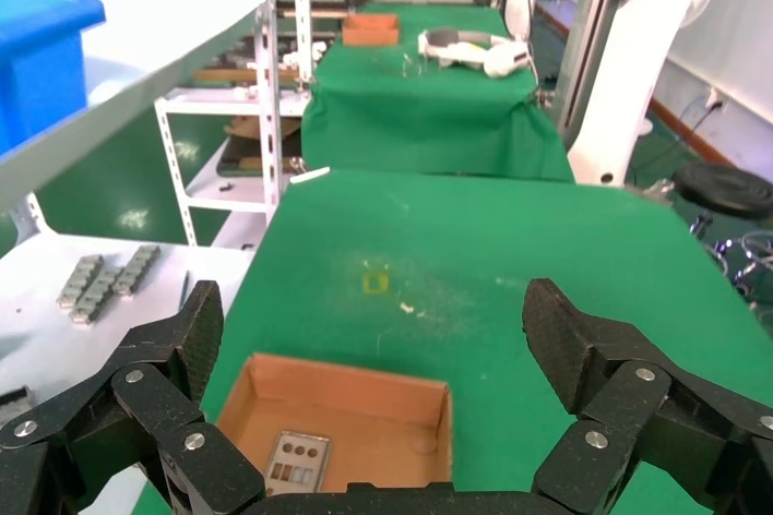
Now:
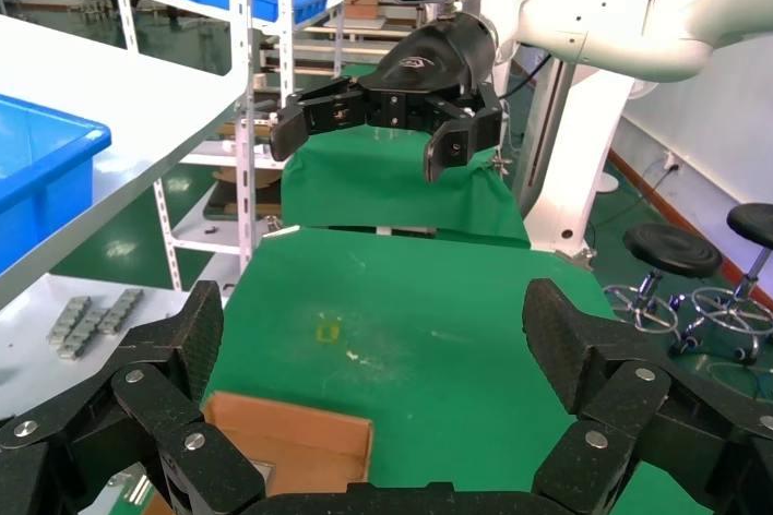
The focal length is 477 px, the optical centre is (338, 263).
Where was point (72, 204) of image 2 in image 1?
[56, 98]
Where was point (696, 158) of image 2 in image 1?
[744, 92]
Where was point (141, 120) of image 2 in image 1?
[145, 24]
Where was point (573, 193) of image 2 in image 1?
[615, 135]
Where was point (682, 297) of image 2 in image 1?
[730, 243]
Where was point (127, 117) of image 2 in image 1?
[127, 20]
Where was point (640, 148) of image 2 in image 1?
[677, 87]
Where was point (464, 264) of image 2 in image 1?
[522, 203]
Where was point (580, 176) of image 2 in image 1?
[622, 115]
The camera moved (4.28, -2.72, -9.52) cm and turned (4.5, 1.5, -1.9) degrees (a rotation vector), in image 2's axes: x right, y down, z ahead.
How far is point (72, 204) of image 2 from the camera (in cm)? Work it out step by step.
Match in image 1: (56, 98)
Lens distortion: small
With the camera's turn undone = (56, 98) rotated by (-4.5, -1.5, 1.9) degrees = (51, 127)
Shift in y = 127 − 204 = -77 px
Pixels from centre = 127 − 263 = -136 px
Depth = (focal length × move down − pixels from centre × move ahead) ÷ shift = (477 × (-2.72) − (-136) × (-9.52)) ÷ (-77) = (-1297.44 − 1294.72) ÷ (-77) = -2592.16 ÷ (-77) = 33.7 cm
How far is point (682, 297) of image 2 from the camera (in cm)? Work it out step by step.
Match in image 1: (730, 243)
Lens distortion: small
With the camera's turn undone = (730, 243) rotated by (-4.5, -1.5, 1.9) degrees = (710, 293)
Shift in x = 710 − 682 = 28 px
Pixels from centre = 710 − 338 = 372 px
Depth = (focal length × move right − pixels from centre × move ahead) ÷ shift = (477 × 4.28 − 372 × (-9.52)) ÷ 28 = (2041.56 − (-3541.44)) ÷ 28 = 5583 ÷ 28 = 199.4 cm
